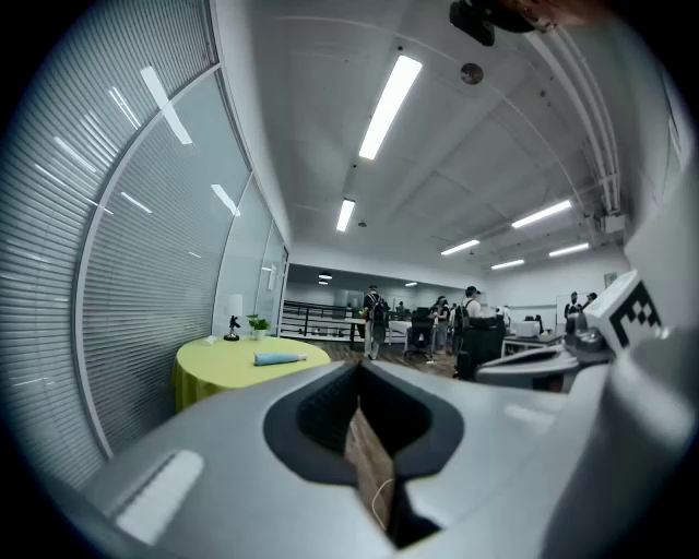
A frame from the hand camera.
Locate any table and estimate the distance from the camera (m).
(x=209, y=372), 0.58m

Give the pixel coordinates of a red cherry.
not in frame

What's the distance from my viewpoint to the point at (x=409, y=206) (m)?
3.94

